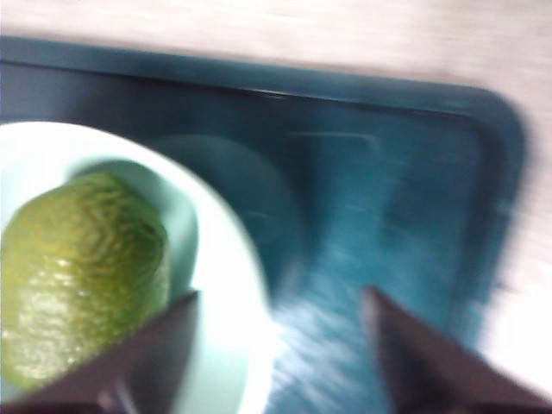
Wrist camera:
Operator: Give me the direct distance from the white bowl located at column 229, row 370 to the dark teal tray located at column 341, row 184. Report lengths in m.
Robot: 0.087 m
